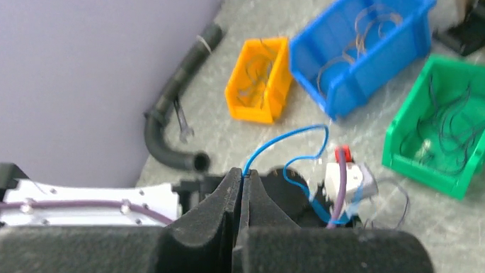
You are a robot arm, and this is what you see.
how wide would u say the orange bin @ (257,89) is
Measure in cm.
Roughly 13.5 cm
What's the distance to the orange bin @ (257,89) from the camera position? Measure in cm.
Roughly 75.0 cm
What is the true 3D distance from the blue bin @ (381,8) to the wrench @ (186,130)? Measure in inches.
Roughly 21.7 in
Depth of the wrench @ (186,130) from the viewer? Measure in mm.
Roughly 839 mm
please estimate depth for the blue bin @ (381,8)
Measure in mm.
Roughly 604 mm
